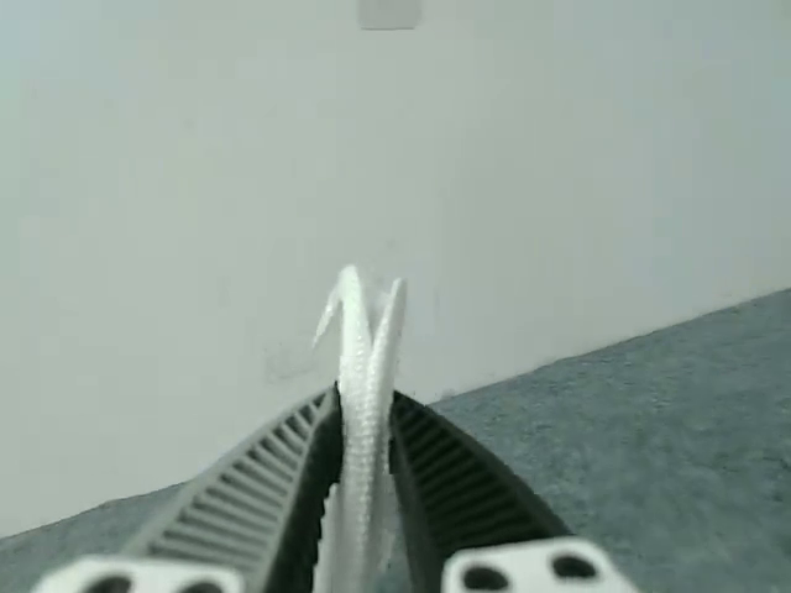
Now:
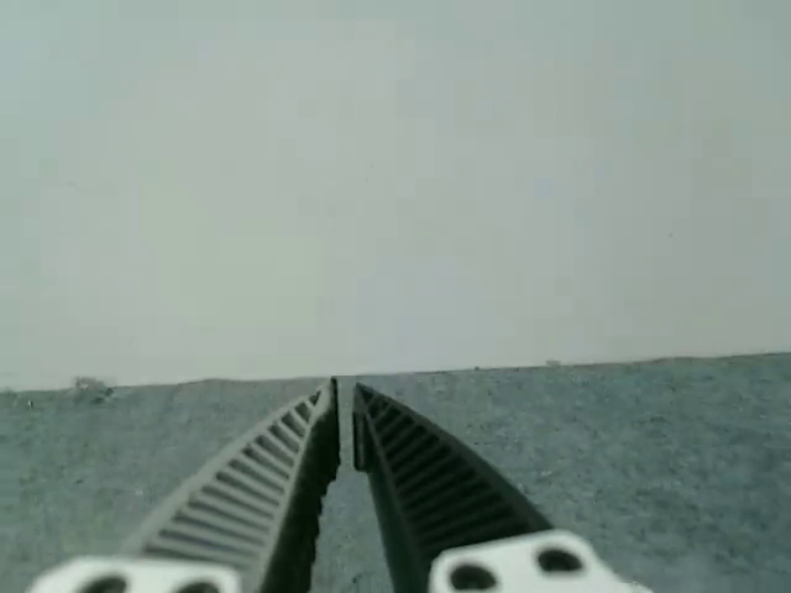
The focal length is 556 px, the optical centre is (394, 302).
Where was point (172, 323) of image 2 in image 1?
[52, 454]
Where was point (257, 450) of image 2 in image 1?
on the gripper
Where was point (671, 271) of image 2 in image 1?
[525, 286]
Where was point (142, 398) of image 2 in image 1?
[36, 541]
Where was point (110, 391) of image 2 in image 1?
[2, 541]
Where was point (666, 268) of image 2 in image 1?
[520, 285]
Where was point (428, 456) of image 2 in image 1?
on the gripper
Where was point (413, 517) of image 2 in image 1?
on the gripper
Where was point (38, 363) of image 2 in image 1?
out of view
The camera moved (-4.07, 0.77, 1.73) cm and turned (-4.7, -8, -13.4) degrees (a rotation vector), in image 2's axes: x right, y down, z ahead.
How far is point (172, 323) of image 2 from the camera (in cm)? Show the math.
In image 1: (52, 454)
Lens distortion: small
With the camera's turn undone = (52, 454) rotated by (4.7, 8, 13.4) degrees = (136, 330)
Parallax in x = 136 - 172 = -36 px
Pixels from centre = 136 - 394 = -258 px
Depth = (focal length · move right - pixels from centre · move ahead) / parallax = (556 · (-4.07) - (-258) · 1.73) / (-36) = (-2262.92 - (-446.34)) / (-36) = -1816.58 / (-36) = 50.5 cm
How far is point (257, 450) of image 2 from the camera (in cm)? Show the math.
In image 1: it moves with the camera, so can't triangulate
Depth ≈ 9.9 cm
